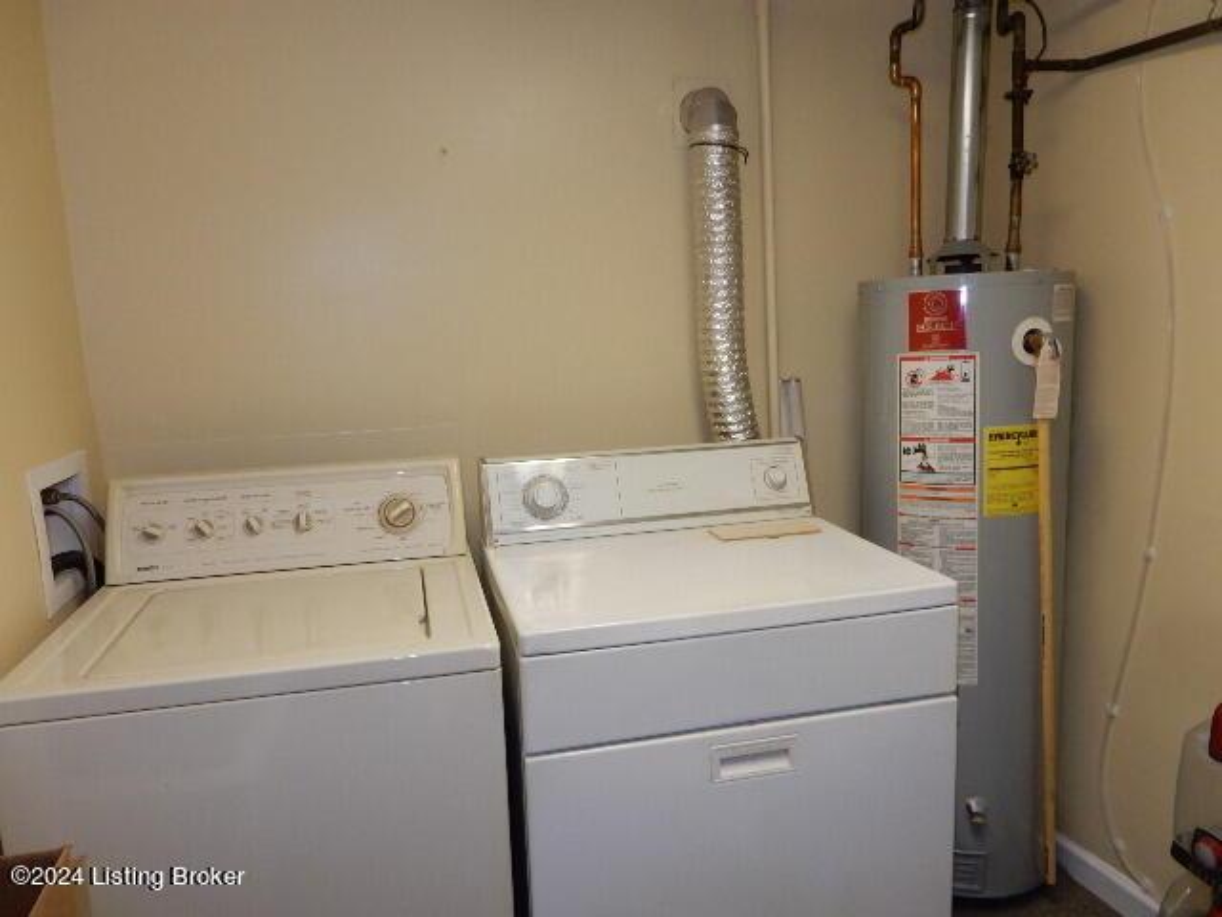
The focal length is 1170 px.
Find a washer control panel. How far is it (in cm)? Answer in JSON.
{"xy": [283, 518], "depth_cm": 231.2}
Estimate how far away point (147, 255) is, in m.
2.423
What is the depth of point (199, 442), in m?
2.494
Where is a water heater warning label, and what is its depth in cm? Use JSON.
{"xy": [942, 478], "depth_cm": 245.8}
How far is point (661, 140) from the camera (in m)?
2.656
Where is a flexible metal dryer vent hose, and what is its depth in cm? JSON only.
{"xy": [718, 260], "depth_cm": 255.5}
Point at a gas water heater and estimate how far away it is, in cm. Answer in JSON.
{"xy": [970, 524], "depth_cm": 245.1}
